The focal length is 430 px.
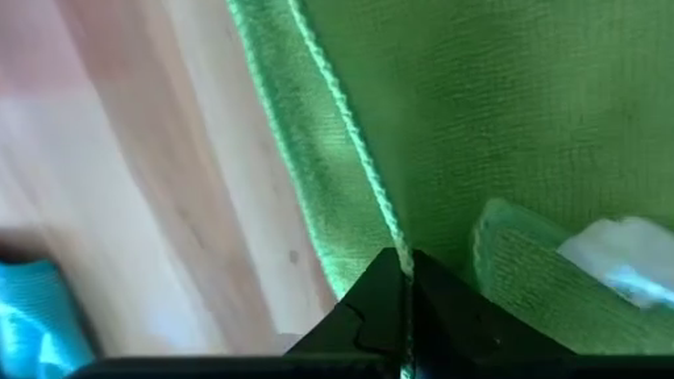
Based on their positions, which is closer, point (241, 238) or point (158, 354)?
point (241, 238)

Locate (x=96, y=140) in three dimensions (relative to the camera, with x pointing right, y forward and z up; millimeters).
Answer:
(-90, 167, 19)

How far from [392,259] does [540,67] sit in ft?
0.184

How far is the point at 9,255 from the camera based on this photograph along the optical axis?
23.1cm

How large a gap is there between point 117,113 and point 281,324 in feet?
0.332

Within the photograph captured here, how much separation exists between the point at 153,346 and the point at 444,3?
211 mm

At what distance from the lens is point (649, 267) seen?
0.097 meters

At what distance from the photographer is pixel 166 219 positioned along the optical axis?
17.4 centimetres

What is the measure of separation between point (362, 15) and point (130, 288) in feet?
0.551

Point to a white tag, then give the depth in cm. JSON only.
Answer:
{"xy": [650, 265], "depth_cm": 9.8}

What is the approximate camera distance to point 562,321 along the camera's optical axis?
108mm

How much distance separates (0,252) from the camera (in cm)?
23.3

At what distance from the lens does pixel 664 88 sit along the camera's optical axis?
0.088m

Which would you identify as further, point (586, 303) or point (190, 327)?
point (190, 327)

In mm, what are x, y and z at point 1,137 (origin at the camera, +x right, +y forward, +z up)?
(-139, 188, 22)

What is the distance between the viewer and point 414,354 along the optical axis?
9.0 centimetres

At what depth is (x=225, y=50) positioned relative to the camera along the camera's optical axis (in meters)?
0.129

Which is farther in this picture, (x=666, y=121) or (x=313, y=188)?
(x=313, y=188)
